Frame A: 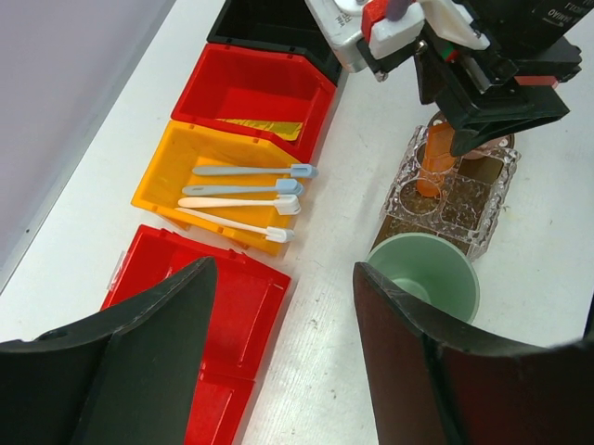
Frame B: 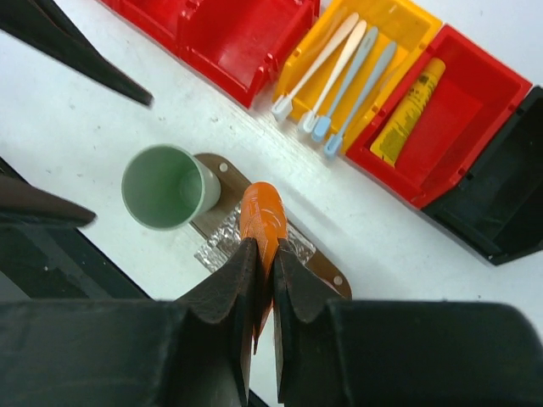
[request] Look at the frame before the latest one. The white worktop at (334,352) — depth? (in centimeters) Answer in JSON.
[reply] {"value_cm": 41.7}
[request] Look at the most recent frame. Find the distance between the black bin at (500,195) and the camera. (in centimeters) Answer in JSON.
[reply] {"value_cm": 44.5}
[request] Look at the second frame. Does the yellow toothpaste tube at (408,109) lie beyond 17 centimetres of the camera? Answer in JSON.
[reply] {"value": true}
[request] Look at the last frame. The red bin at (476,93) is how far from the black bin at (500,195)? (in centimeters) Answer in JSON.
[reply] {"value_cm": 13.9}
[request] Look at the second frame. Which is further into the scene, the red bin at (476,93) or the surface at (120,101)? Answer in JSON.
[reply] {"value": "surface at (120,101)"}
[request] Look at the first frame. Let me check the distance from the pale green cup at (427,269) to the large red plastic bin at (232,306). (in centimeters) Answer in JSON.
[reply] {"value_cm": 24.0}
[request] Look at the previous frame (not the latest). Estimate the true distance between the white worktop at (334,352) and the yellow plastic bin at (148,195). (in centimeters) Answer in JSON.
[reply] {"value_cm": 29.0}
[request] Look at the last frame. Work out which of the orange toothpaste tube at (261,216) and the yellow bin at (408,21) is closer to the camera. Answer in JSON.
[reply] {"value": "orange toothpaste tube"}
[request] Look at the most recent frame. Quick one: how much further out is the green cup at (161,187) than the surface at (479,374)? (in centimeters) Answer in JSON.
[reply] {"value_cm": 38.1}
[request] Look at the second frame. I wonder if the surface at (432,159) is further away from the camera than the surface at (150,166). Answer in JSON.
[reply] {"value": true}
